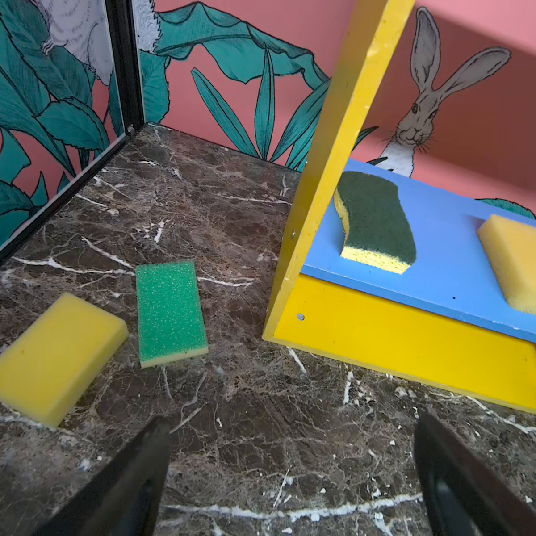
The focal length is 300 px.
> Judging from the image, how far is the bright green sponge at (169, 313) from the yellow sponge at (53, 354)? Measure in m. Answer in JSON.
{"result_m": 0.107}
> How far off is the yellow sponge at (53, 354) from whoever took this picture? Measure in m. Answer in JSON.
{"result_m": 0.277}
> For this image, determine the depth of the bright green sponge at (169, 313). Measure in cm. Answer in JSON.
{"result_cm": 34.1}
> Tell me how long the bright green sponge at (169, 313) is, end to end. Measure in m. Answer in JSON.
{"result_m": 0.115}
